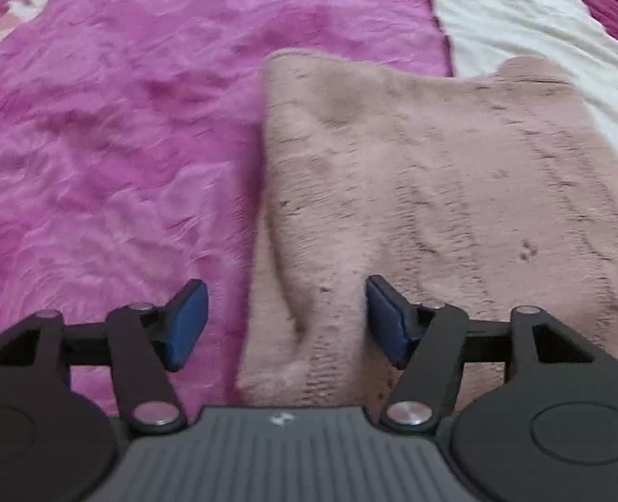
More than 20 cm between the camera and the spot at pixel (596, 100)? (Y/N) Y
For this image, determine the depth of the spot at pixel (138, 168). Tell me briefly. Depth: 23.4 cm.
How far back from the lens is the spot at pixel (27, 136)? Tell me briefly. Approximately 23.9 cm.
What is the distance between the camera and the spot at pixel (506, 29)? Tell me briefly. Approximately 39.1 cm.
